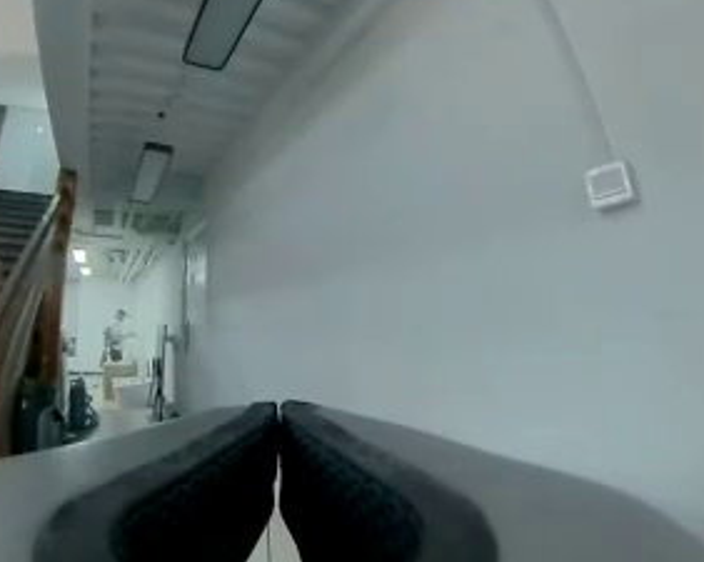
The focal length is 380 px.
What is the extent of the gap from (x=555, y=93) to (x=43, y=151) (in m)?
4.820

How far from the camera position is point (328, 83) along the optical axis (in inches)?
66.89

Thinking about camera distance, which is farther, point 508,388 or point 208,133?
point 208,133

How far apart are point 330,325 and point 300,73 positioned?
1.462 m

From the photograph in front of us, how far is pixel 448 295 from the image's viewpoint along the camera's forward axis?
1.119 m

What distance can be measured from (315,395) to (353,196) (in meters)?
0.885

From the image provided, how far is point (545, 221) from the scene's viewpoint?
0.876 m

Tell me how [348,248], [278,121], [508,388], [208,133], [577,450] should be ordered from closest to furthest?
[577,450], [508,388], [348,248], [278,121], [208,133]

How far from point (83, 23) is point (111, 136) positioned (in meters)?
1.404

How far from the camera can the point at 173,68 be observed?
1.862m

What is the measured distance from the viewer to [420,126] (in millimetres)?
1208

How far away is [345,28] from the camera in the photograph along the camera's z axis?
1571mm

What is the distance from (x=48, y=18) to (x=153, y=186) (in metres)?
1.775

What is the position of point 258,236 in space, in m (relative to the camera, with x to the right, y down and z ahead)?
(-0.592, -0.278, 2.311)

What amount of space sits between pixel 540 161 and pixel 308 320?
1.207 m

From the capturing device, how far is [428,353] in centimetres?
117.2

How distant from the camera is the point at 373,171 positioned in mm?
1406

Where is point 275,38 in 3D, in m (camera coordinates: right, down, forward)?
(-0.395, -1.349, 1.774)

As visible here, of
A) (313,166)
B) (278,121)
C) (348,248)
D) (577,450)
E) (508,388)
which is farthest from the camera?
(278,121)

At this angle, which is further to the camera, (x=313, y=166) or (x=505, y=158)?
(x=313, y=166)

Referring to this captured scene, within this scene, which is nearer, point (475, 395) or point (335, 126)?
point (475, 395)

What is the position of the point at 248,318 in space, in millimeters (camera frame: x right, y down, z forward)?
(-652, 252, 2346)

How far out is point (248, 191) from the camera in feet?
8.230
